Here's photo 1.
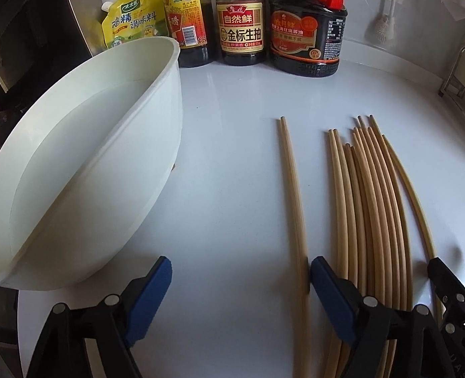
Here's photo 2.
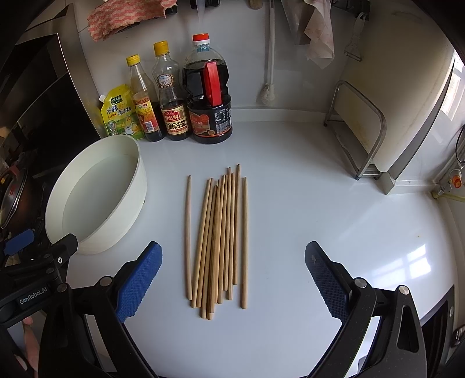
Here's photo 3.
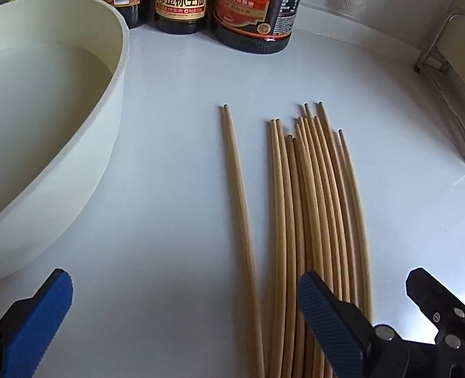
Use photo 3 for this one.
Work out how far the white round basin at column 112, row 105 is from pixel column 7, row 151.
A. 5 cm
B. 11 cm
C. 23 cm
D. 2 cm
B
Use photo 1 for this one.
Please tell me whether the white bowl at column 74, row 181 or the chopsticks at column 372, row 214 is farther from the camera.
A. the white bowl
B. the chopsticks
B
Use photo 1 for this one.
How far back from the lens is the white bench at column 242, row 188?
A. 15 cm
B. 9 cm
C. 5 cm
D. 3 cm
A
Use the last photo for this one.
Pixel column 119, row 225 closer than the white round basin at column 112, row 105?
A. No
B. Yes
A
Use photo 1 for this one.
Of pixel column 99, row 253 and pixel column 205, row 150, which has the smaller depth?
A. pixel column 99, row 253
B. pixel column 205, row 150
A
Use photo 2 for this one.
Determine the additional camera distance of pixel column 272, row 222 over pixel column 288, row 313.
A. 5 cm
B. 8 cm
B
